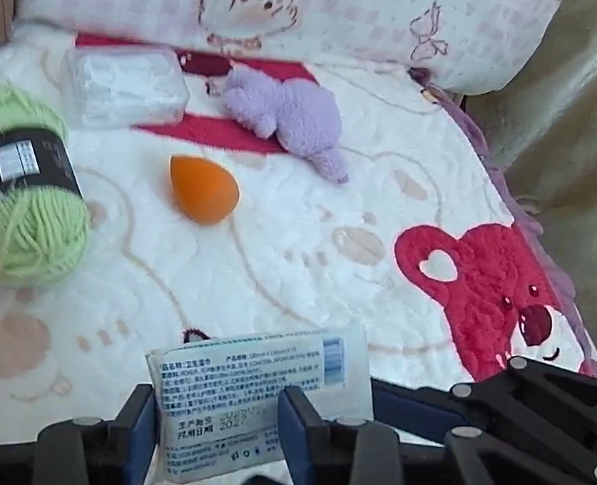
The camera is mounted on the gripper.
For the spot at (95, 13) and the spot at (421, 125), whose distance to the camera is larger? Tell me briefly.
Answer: Probably the spot at (421, 125).
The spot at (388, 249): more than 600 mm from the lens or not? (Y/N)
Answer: N
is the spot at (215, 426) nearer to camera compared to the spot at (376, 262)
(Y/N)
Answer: Y
